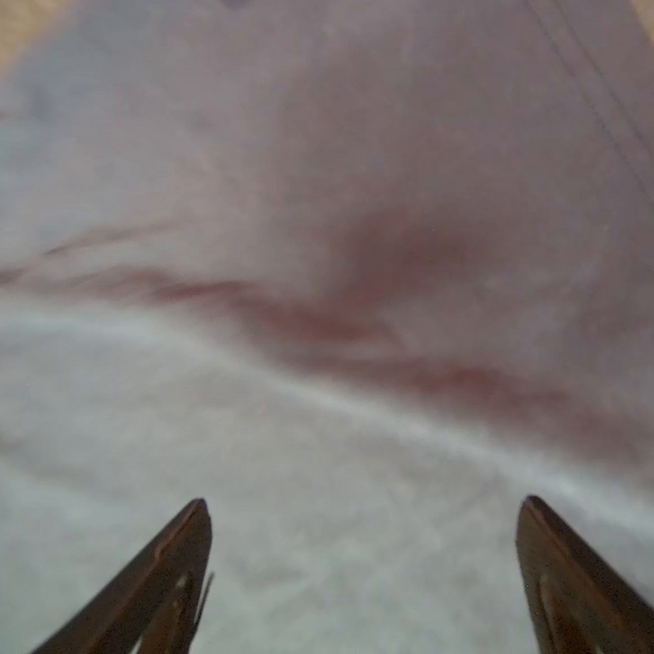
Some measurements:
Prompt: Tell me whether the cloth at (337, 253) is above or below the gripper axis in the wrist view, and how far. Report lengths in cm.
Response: up by 4

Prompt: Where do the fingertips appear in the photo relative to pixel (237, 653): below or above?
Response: above

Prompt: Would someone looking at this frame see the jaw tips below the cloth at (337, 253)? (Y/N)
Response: Y

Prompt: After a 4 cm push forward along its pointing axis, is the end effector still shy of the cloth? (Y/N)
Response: Y

